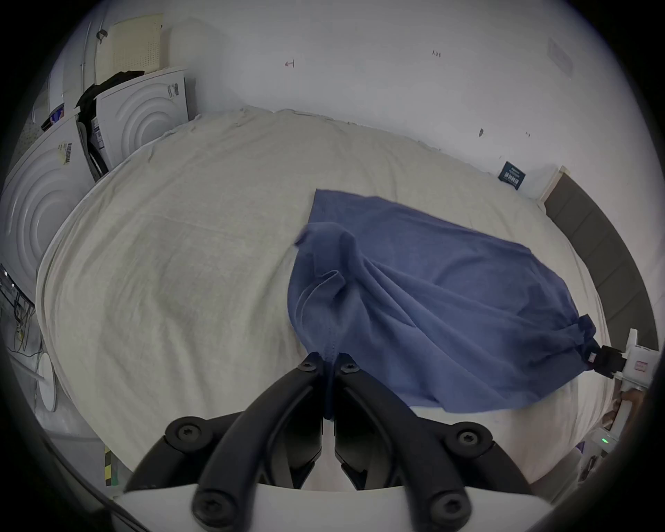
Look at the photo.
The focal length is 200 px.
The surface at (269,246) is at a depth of 22.7 centimeters.
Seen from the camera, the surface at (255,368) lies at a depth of 15.0 centimeters.
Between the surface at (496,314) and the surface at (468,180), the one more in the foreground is the surface at (496,314).
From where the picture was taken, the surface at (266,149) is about 38.9 centimeters away.
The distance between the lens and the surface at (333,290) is 19.5 centimeters.
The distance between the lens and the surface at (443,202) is 35.6 centimeters.
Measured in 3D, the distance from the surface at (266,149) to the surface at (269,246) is 30.7 centimeters.
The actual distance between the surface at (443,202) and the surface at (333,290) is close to 32.1 centimeters.
